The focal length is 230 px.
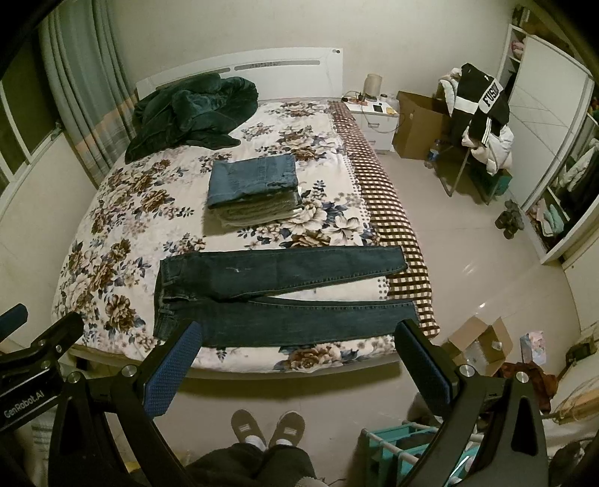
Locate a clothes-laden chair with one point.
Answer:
(479, 127)

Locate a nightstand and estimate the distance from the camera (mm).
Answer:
[374,112], 1466 mm

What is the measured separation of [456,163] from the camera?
170.6cm

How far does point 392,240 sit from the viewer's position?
787 millimetres

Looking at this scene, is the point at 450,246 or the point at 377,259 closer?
the point at 377,259

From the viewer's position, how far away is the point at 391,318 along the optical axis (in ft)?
2.187

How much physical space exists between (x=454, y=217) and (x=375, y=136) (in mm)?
925

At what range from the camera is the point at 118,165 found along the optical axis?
1.107 m

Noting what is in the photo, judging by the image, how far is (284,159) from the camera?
2.567 feet

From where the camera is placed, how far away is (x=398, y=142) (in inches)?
70.85

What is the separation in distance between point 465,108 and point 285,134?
1367 mm

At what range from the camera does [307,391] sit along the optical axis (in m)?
0.929

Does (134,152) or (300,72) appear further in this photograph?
(300,72)

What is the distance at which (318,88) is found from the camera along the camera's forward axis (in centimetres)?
150.6

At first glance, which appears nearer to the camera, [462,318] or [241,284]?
[241,284]

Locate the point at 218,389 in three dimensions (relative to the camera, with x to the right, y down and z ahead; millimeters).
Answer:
(-378, 653, 927)

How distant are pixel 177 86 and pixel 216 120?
52.0cm

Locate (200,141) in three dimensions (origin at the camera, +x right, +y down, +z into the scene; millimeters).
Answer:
(-562, -662, 1135)

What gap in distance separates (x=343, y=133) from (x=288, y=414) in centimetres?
150.6
